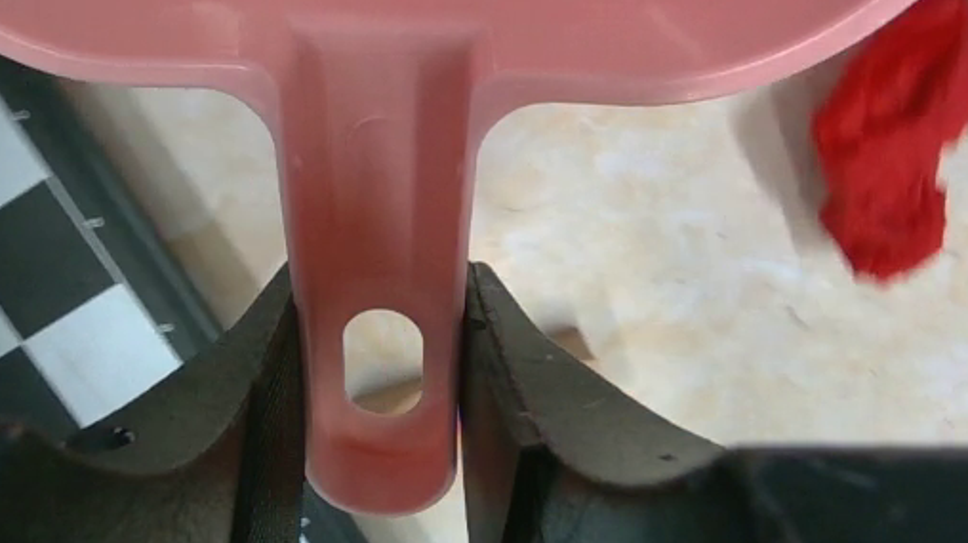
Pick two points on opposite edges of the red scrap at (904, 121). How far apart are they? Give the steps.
Real size ≈ 3.8 cm
Edge pixels: (830, 94), (956, 140)
Size in the image = √((956 − 830)² + (140 − 94)²) = 134 px
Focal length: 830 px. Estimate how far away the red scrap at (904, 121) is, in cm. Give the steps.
Distance = focal length × real size ÷ size in the image = 830 × 3.8 ÷ 134 = 23.5 cm
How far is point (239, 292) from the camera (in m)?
0.251
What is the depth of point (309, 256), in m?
0.120
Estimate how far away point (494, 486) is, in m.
0.086
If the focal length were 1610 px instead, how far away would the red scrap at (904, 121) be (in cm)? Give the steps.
Distance = focal length × real size ÷ size in the image = 1610 × 3.8 ÷ 134 = 45.7 cm
